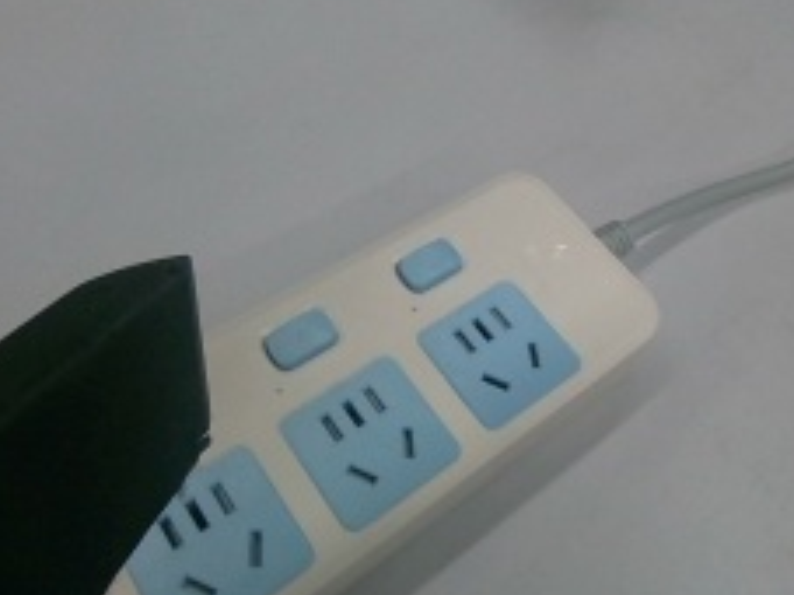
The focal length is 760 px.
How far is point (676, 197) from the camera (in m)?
0.287
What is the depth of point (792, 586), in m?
0.216
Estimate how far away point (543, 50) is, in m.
0.322
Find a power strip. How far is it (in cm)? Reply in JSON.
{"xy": [386, 379], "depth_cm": 20.0}
